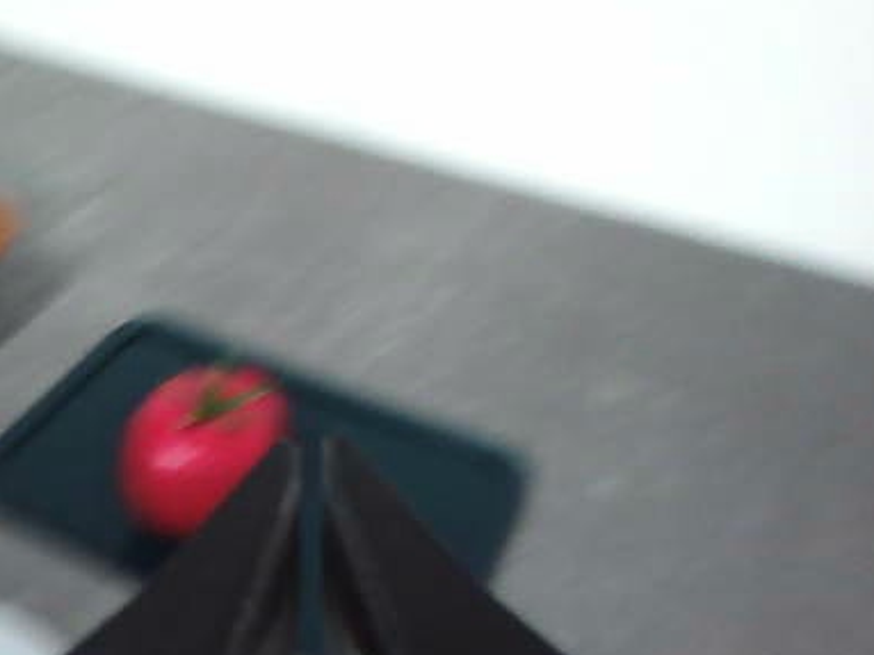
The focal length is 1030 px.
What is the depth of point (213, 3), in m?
0.849
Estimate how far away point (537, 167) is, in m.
0.788
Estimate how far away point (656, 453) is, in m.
0.575
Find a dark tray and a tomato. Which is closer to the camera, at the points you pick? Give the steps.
Dark tray: pixel (46, 468), depth ≈ 55.1 cm
Tomato: pixel (213, 421), depth ≈ 49.4 cm
Depths: 49.4 < 55.1
Answer: tomato
